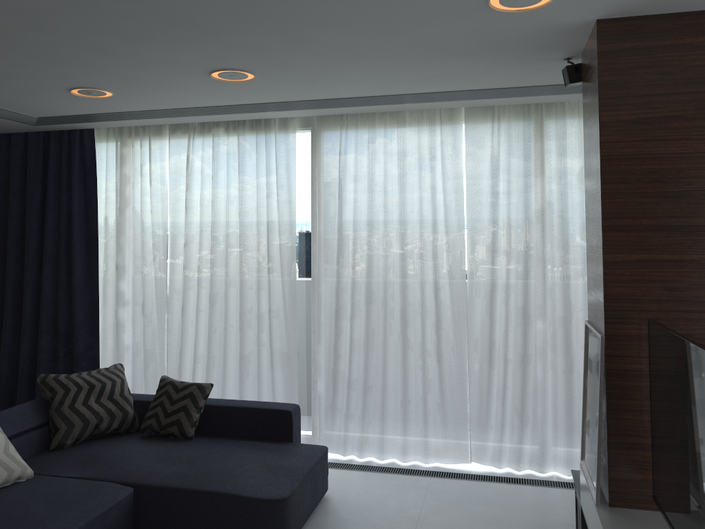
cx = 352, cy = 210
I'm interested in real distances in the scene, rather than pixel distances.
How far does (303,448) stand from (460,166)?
219cm

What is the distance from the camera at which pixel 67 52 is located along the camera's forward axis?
3030 millimetres

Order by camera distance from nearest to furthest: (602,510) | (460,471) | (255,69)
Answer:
(602,510)
(255,69)
(460,471)

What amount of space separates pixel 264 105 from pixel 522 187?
6.20ft

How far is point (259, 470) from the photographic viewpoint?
136 inches

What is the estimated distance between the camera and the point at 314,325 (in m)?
4.72

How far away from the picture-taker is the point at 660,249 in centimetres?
251

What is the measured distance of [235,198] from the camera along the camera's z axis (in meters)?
4.89

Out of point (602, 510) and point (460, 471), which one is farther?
point (460, 471)

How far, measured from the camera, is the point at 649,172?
254 centimetres

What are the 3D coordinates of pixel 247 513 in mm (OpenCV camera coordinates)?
(-542, 1564, 3137)

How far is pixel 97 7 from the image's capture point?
2450 mm

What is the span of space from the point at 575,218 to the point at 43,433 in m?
3.76

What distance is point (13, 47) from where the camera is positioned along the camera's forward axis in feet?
9.64

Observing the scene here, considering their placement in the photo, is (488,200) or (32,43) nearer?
(32,43)

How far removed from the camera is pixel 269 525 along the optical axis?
3.11 m

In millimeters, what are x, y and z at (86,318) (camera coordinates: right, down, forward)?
(-2212, 900, 5054)

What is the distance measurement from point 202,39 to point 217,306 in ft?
8.43

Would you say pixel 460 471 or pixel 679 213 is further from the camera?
pixel 460 471

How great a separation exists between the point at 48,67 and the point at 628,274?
10.1 feet

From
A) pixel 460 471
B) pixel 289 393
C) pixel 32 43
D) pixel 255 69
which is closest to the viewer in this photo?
pixel 32 43

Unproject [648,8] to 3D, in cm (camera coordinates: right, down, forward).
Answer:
(122, -83, 249)

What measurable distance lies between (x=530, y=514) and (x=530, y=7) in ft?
9.30
